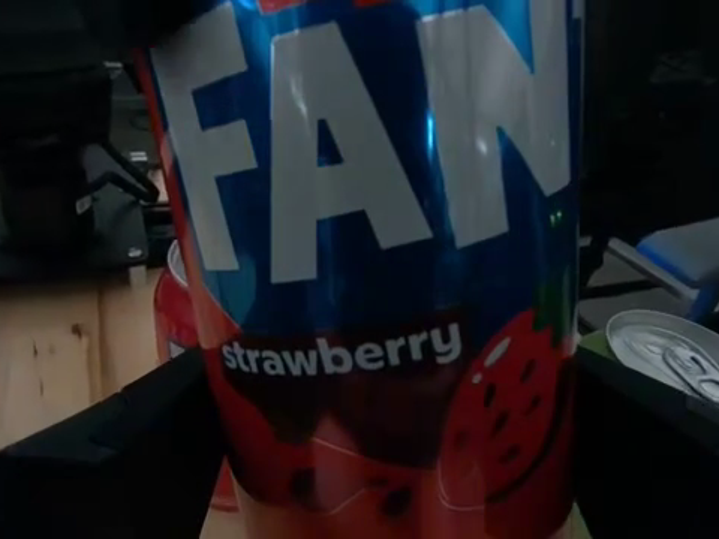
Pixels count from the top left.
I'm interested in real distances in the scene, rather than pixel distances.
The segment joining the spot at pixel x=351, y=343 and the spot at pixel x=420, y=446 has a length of 2 centimeters.
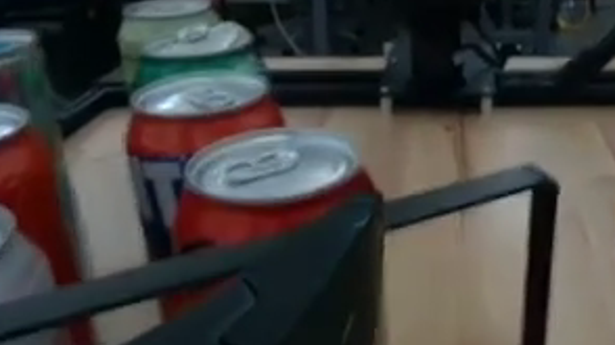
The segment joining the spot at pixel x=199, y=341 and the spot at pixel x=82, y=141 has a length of 69 centimeters.
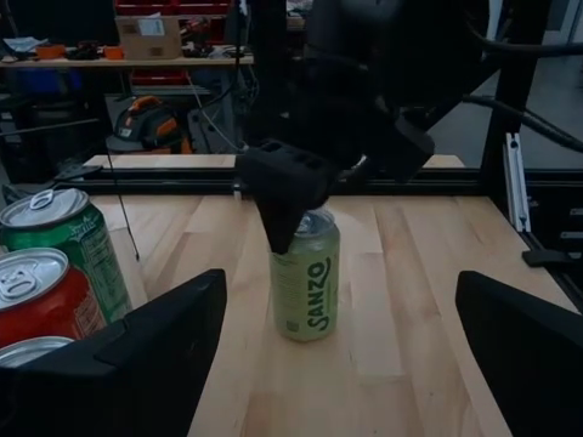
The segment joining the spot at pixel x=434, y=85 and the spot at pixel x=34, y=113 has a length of 319 centimeters.
